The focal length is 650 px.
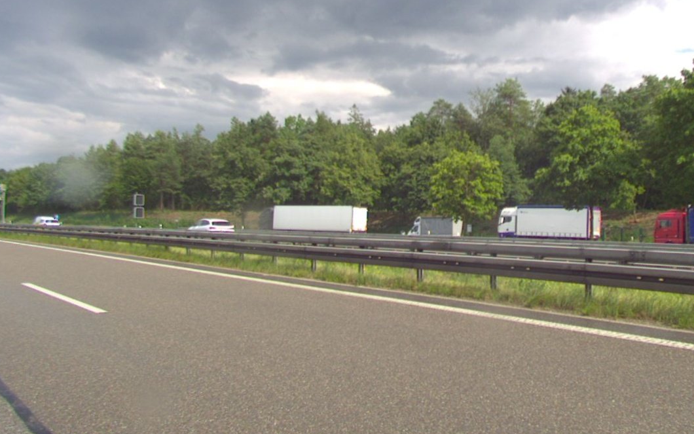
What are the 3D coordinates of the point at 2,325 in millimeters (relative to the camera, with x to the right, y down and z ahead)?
(-4668, 1450, 9711)

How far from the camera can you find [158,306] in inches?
448

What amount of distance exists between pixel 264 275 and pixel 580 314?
940cm

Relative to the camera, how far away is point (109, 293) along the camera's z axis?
44.5 feet

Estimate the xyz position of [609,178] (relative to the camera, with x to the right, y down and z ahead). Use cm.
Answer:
(1618, -232, 3861)

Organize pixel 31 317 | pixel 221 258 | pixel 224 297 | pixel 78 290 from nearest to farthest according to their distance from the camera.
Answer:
pixel 31 317 < pixel 224 297 < pixel 78 290 < pixel 221 258

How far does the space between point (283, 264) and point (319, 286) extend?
409 cm

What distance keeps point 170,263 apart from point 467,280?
1137 centimetres

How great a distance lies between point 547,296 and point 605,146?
1328 inches

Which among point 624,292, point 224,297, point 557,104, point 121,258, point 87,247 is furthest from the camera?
point 557,104

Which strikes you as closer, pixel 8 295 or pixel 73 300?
pixel 73 300

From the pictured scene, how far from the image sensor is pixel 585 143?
4213 centimetres

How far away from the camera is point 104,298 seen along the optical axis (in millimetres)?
12552

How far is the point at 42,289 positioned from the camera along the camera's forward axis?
1489 centimetres

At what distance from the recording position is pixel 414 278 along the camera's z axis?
1371cm

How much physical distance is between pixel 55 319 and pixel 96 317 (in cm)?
52

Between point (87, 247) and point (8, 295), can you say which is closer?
point (8, 295)

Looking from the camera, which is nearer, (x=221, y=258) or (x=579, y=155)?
(x=221, y=258)

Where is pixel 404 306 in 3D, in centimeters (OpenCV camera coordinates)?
(92, 136, 1025)

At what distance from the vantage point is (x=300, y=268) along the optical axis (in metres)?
16.7

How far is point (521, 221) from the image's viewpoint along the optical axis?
61.9 m

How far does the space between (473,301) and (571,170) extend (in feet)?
106

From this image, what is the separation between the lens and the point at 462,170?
5128 cm
